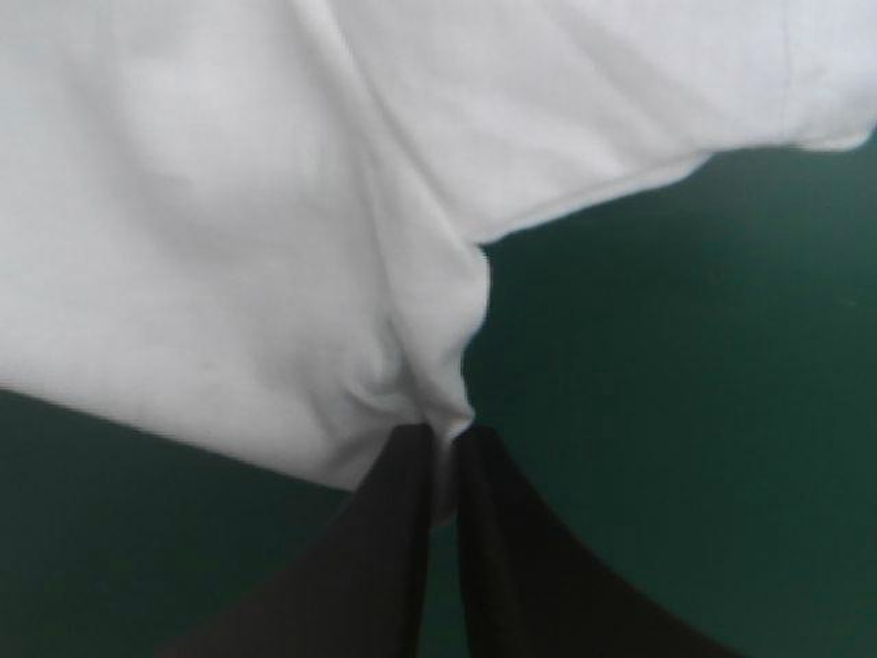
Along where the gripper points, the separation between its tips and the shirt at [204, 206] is 1.9 cm.
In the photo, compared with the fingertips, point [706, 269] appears higher.
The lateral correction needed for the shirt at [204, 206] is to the left.
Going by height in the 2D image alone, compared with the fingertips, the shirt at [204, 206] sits higher.
